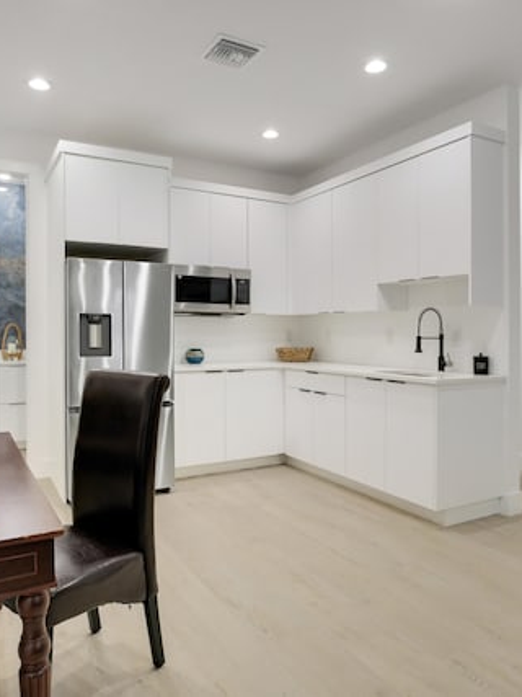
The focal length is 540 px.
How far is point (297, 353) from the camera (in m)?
5.195
